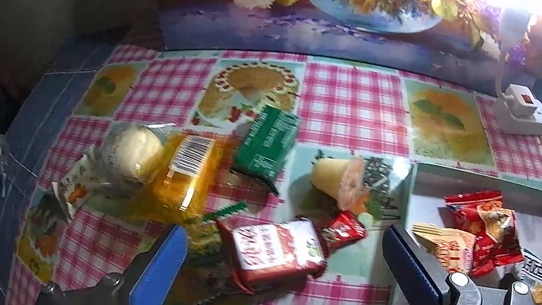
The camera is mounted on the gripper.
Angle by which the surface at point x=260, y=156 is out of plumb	87 deg
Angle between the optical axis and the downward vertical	31 deg
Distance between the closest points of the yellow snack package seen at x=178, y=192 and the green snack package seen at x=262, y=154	1.3 centimeters
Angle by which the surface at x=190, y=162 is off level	26 deg
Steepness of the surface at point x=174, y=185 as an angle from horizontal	16 deg
